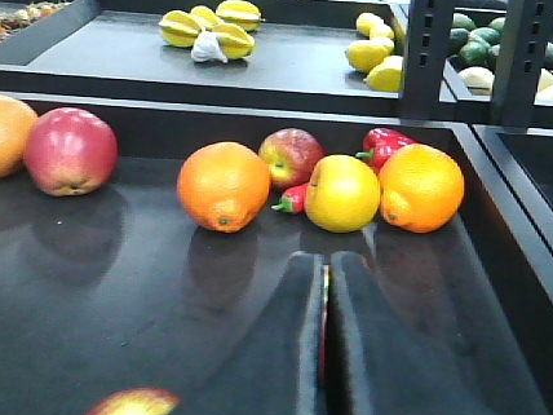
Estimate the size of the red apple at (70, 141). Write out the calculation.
Real size ≈ 9.6 cm
Edge pixels: (70, 107), (70, 194)
Apparent size = 194 - 107 = 87 px
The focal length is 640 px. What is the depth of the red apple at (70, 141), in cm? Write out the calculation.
Distance from the camera = focal length * real size / apparent size = 640 * 9.6 / 87 = 70.6 cm
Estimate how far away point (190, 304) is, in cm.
56.5
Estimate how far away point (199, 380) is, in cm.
48.1
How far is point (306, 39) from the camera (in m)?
1.50
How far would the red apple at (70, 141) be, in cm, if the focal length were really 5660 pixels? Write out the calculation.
Distance from the camera = focal length * real size / apparent size = 5660 * 9.6 / 87 = 624.6 cm
